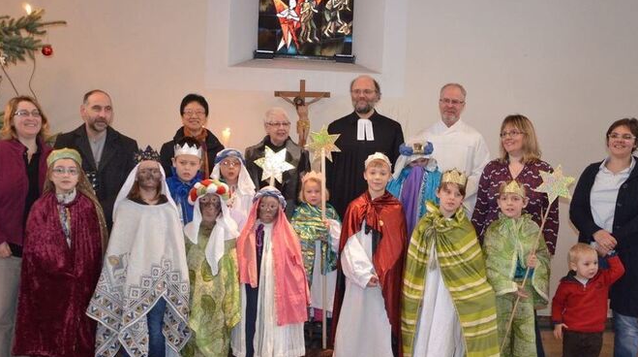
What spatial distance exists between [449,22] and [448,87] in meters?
1.99

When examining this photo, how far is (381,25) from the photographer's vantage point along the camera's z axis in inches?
295

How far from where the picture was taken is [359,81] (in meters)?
5.93

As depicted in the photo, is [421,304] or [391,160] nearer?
[421,304]

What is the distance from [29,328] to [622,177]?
4.41m

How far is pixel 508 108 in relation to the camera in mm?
7478

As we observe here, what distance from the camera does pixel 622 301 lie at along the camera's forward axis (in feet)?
16.1

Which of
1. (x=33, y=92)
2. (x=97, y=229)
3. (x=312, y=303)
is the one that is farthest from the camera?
(x=33, y=92)

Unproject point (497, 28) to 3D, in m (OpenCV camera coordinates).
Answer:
(2.03, -1.70, 7.42)

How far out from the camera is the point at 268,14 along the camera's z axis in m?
7.91

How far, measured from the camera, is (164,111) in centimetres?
734

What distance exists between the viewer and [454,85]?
5.72m

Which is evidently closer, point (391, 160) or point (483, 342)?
point (483, 342)

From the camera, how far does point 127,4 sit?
7.21 m

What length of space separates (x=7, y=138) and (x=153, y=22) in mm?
2961

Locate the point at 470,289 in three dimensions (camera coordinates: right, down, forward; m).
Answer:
(1.06, 0.77, 4.54)

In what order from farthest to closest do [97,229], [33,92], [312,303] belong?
[33,92] → [312,303] → [97,229]

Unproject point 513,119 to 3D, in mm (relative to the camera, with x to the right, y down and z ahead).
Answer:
(1477, -444, 4940)

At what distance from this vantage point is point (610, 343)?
6.31 meters

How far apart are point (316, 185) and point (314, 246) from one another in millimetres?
492

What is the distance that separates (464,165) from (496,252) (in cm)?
126

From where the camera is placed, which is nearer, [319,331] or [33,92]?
[319,331]

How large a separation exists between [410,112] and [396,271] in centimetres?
312
